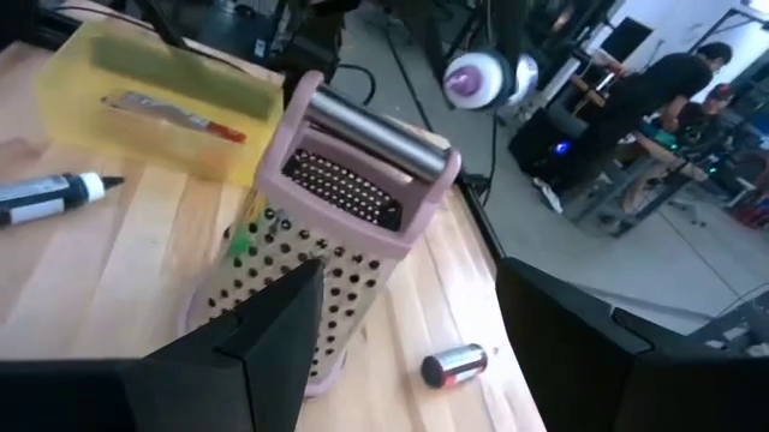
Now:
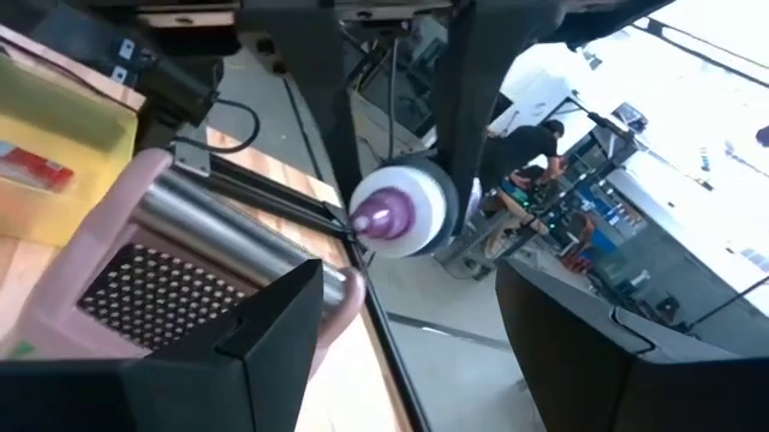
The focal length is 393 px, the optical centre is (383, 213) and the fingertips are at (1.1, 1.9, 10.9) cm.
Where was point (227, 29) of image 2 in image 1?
out of view
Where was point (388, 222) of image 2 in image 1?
[465, 81]
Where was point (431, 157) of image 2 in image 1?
[495, 47]
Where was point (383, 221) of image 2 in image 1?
[462, 80]
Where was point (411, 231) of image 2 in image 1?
[479, 90]
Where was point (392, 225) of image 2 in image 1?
[467, 83]
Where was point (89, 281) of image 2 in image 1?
[286, 156]
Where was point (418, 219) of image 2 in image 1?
[484, 82]
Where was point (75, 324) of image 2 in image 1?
[283, 181]
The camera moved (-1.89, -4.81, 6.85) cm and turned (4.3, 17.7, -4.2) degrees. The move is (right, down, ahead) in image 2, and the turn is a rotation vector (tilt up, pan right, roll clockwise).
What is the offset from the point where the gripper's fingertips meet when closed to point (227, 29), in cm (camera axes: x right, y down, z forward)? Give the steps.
In image 1: out of view, so can't triangulate
Depth ≈ 14.9 cm
Right of the camera ≈ -6.0 cm
Down from the camera ≈ -7.1 cm
From the fingertips = (right, down, depth) - fingertips = (-6.0, -7.1, 14.9) - (1.1, 1.9, 10.9) = (-7.1, -9.0, 4.0) cm
Between the fingers? no
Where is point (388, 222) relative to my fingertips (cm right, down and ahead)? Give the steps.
In image 1: (465, 81)
Lens distortion: small
Corrected for the turn = (465, 81) rotated by (-4.3, -17.7, 4.2) degrees = (350, 117)
Disparity in y = 117 - 222 = -105 px
Pixels from centre = 117 - 213 = -96 px
Depth = (focal length * move down - pixels from centre * move ahead) / disparity = (393 * (-4.81) - (-96) * 6.85) / (-105) = (-1890.33 - (-657.6)) / (-105) = -1232.73 / (-105) = 11.7 cm
Right of the camera = (x - centre x) * depth / focal length = (388 - 383) * 11.7 / 393 = 0.1 cm
Down from the camera = (y - centre y) * depth / focal length = (222 - 213) * 11.7 / 393 = 0.3 cm
From the fingertips = (right, down, depth) - fingertips = (0.1, 0.3, 11.7) - (1.1, 1.9, 10.9) = (-1.0, -1.6, 0.8) cm
Between the fingers? maybe
